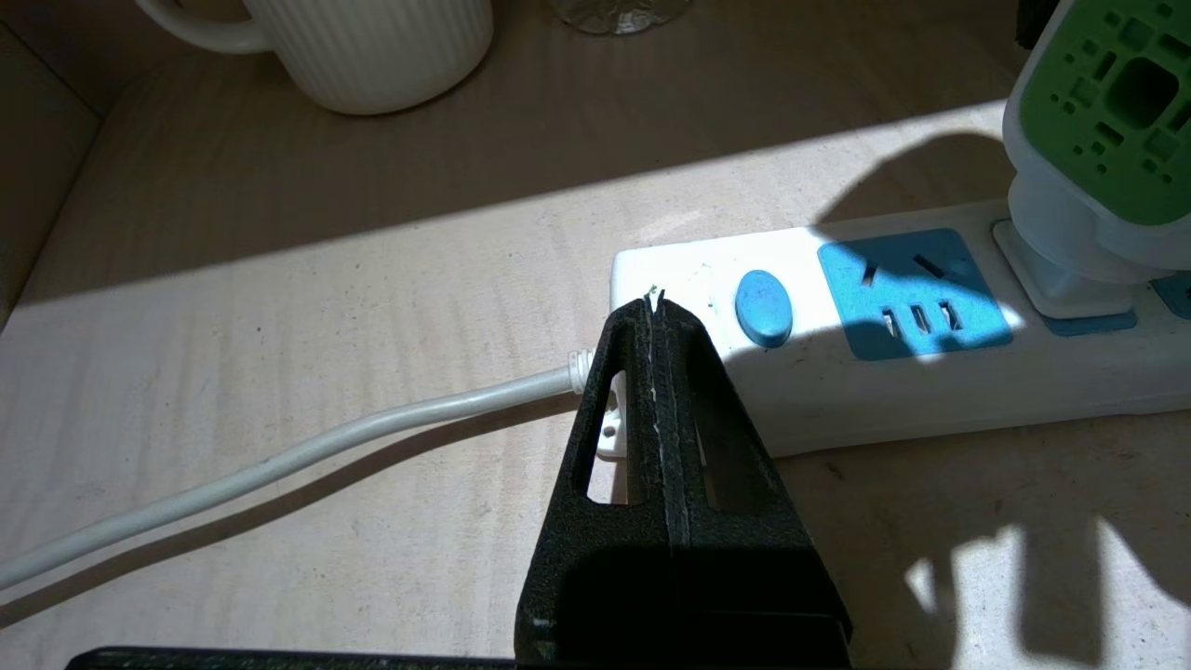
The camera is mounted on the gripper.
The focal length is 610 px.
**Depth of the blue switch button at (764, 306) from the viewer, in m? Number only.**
0.132

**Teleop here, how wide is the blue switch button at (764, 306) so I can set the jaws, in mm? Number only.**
12

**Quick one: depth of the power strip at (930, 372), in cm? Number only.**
12.6

